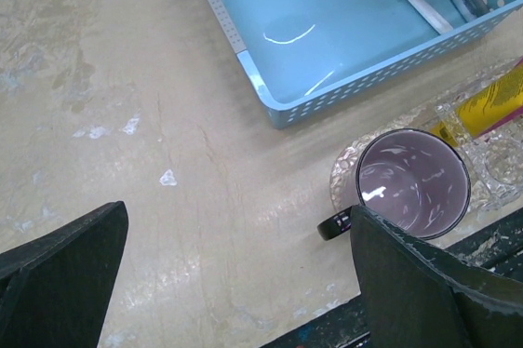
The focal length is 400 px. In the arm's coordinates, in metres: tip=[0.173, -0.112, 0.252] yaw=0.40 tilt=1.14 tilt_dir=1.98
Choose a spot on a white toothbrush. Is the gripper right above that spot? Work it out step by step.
White toothbrush: at (431, 15)
Going straight down, the gripper lands at: (252, 246)
Error right in the image ~ 0.200 m
Error up in the image ~ 0.252 m
Image right, in the arm's axes = (cos(yaw), sin(yaw)) = (cos(0.40), sin(0.40)) = (0.921, 0.389)
Image up, in the arm's axes = (-sin(yaw), cos(yaw)) = (-0.389, 0.921)
Move = error right * image right + error up * image up = 0.200 * (0.921, 0.389) + 0.252 * (-0.389, 0.921) = (0.086, 0.310) m
Target = tip + move = (0.173, -0.112) + (0.086, 0.310) = (0.259, 0.198) m
Length of the move = sqrt(0.086**2 + 0.310**2) = 0.322 m
Lined up (within 0.02 m)? 0.322 >= 0.02, so no
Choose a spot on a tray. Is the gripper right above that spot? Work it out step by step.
Tray: at (325, 33)
Going straight down, the gripper lands at: (252, 246)
Error right in the image ~ 0.080 m
Error up in the image ~ 0.230 m
Image right, in the arm's axes = (cos(yaw), sin(yaw)) = (cos(0.40), sin(0.40)) = (0.921, 0.389)
Image up, in the arm's axes = (-sin(yaw), cos(yaw)) = (-0.389, 0.921)
Move = error right * image right + error up * image up = 0.080 * (0.921, 0.389) + 0.230 * (-0.389, 0.921) = (-0.016, 0.243) m
Target = tip + move = (0.173, -0.112) + (-0.016, 0.243) = (0.157, 0.131) m
Length of the move = sqrt((-0.016)**2 + 0.243**2) = 0.244 m
Lined up (within 0.02 m)? 0.244 >= 0.02, so no
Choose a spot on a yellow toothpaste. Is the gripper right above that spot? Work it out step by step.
Yellow toothpaste: at (505, 96)
Going straight down, the gripper lands at: (252, 246)
Error right in the image ~ 0.185 m
Error up in the image ~ 0.098 m
Image right, in the arm's axes = (cos(yaw), sin(yaw)) = (cos(0.40), sin(0.40)) = (0.921, 0.389)
Image up, in the arm's axes = (-sin(yaw), cos(yaw)) = (-0.389, 0.921)
Move = error right * image right + error up * image up = 0.185 * (0.921, 0.389) + 0.098 * (-0.389, 0.921) = (0.132, 0.162) m
Target = tip + move = (0.173, -0.112) + (0.132, 0.162) = (0.305, 0.050) m
Length of the move = sqrt(0.132**2 + 0.162**2) = 0.209 m
Lined up (within 0.02 m)? 0.209 >= 0.02, so no
